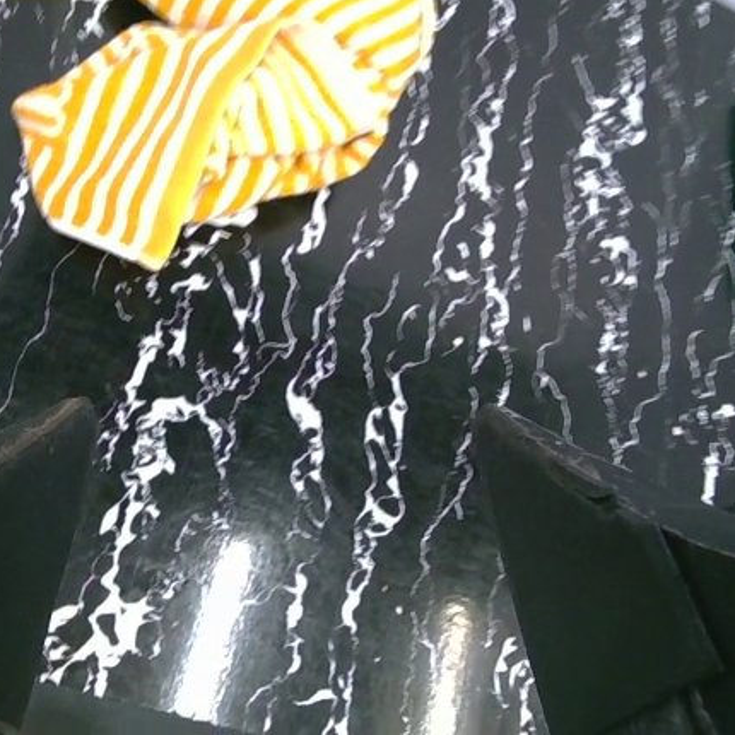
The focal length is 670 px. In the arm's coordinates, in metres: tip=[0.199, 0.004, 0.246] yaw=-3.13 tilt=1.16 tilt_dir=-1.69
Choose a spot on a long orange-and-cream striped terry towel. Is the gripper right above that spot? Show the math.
Long orange-and-cream striped terry towel: pixel (216, 111)
Spot straight below the gripper: (161, 477)
Offset right in the picture ≈ 0.006 m
Offset up in the picture ≈ 0.179 m
Picture right, in the arm's axes = (cos(yaw), sin(yaw)) = (cos(-3.13), sin(-3.13)) = (-1.000, -0.012)
Picture up, in the arm's axes = (-sin(yaw), cos(yaw)) = (0.012, -1.000)
Move = offset right * picture right + offset up * picture up = 0.006 * (-1.000, -0.012) + 0.179 * (0.012, -1.000) = (-0.004, -0.179) m
Goal = tip + move = (0.199, 0.004) + (-0.004, -0.179) = (0.195, -0.175) m
Length of the move = sqrt((-0.004)^2 + (-0.179)^2) = 0.179 m
Lined up (within 0.02 m)? 0.179 >= 0.02, so no
